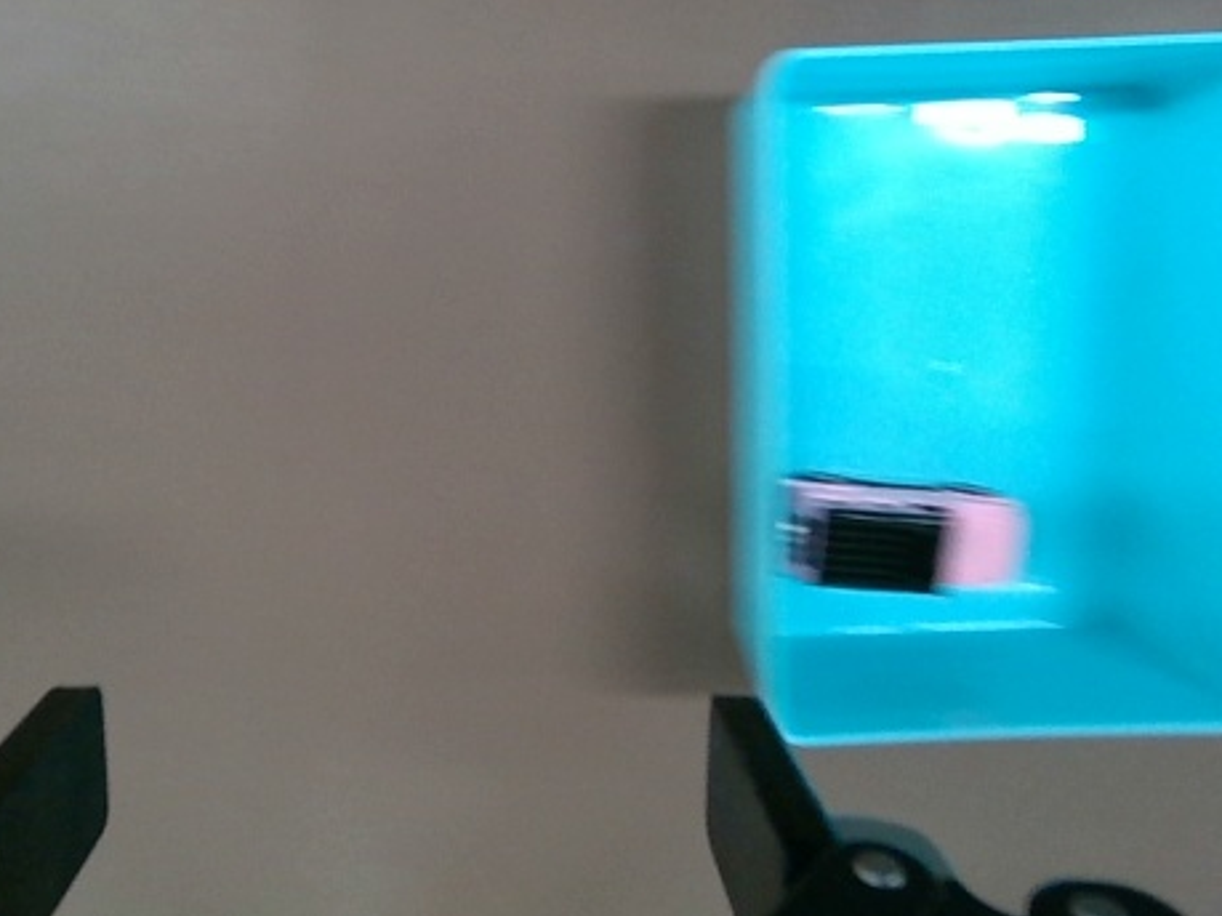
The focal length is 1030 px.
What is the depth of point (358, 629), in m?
0.59
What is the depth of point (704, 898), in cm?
60.5
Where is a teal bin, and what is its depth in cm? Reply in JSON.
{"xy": [1028, 259], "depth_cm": 55.5}
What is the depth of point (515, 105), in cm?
55.0
